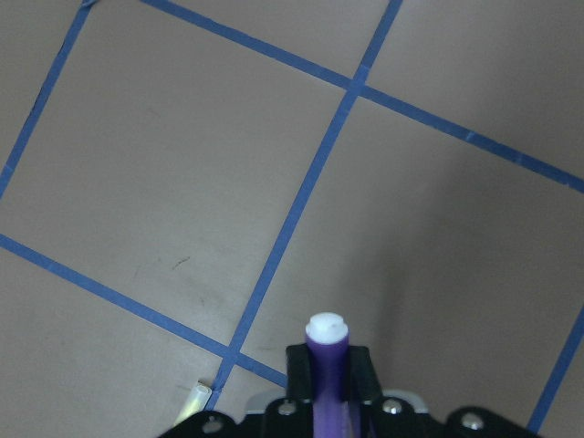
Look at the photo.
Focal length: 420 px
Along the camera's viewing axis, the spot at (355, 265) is 34 cm out.
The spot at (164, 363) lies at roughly 35 cm from the camera.
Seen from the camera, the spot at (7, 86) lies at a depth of 36 cm.
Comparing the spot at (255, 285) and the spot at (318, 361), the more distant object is the spot at (255, 285).
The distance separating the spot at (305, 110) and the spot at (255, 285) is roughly 15 cm.
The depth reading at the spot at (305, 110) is 35 cm.
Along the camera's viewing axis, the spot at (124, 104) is 36 cm out.
